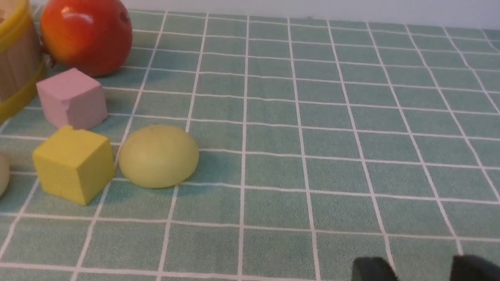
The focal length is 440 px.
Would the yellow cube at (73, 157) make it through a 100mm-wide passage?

Yes.

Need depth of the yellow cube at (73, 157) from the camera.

About 286mm.

